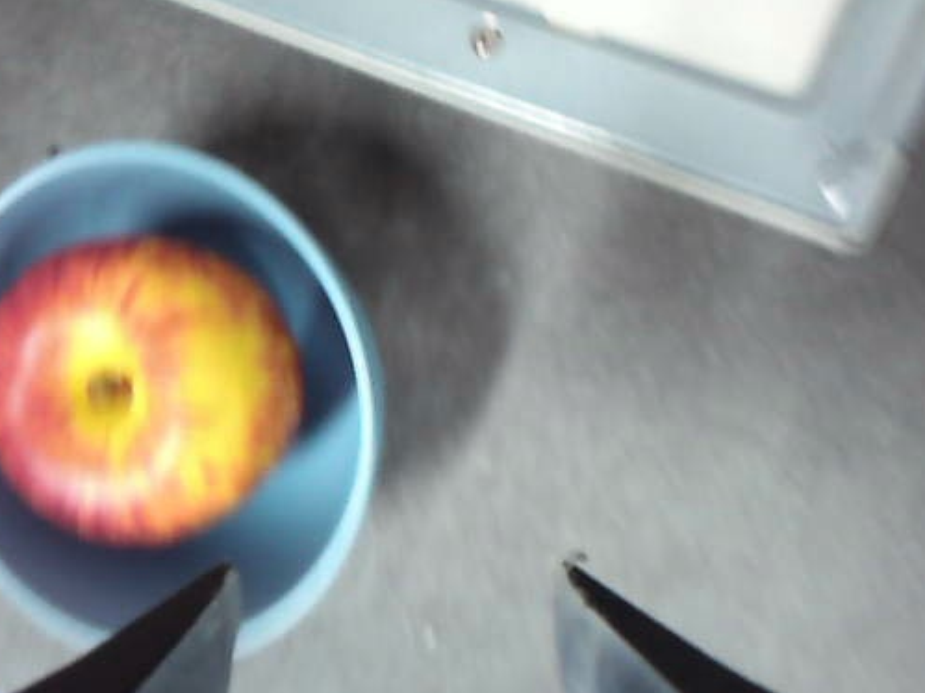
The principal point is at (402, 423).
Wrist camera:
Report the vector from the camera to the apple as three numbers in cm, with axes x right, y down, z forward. (-5.8, -0.9, 18.8)
